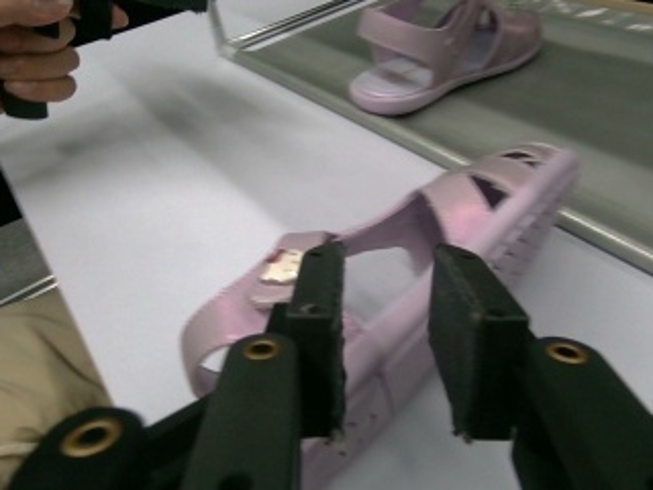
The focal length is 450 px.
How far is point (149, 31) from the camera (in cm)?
52.4
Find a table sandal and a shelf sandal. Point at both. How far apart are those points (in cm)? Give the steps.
Table sandal: pixel (484, 209), depth ≈ 14.2 cm
Shelf sandal: pixel (409, 76), depth ≈ 31.3 cm
Gap across the image ≈ 10.7 cm
Depth gap = 31.3 − 14.2 = 17.1 cm
Distance = √(gap across the image² + depth gap²) = √(10.7² + 17.1²) = 20.2 cm
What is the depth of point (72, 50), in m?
0.277
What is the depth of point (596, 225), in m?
0.214
